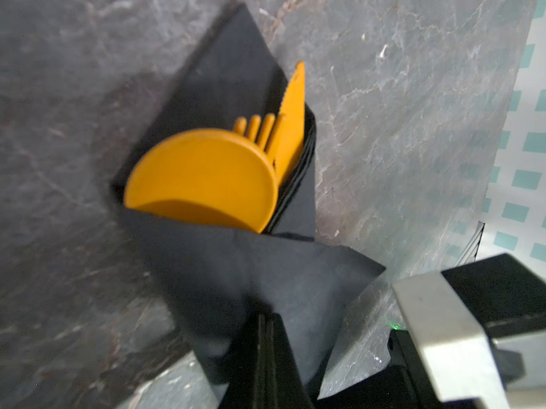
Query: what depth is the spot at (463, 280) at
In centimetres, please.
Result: 9.2
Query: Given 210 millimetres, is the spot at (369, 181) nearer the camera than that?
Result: Yes
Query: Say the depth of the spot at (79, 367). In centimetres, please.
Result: 6.7
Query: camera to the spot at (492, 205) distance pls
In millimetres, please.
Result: 455
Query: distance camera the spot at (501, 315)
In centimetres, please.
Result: 7.6
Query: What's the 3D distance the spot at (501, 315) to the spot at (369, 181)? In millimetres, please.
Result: 85
